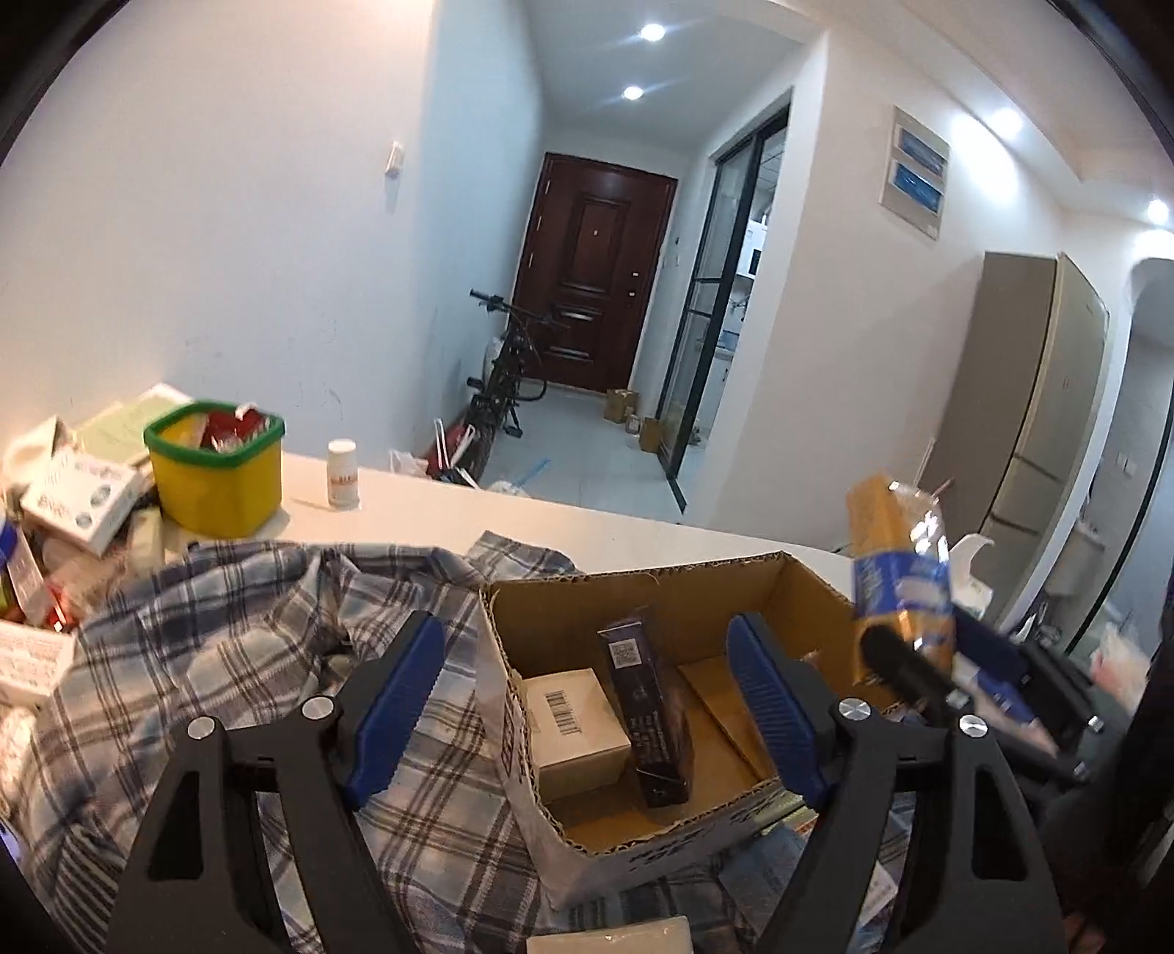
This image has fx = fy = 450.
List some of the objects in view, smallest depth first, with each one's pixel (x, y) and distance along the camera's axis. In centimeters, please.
- open cardboard box: [599, 842]; 17.2 cm
- white medicine box: [579, 744]; 17.8 cm
- black bicycle: [492, 409]; 205.0 cm
- brown wooden door: [596, 231]; 348.9 cm

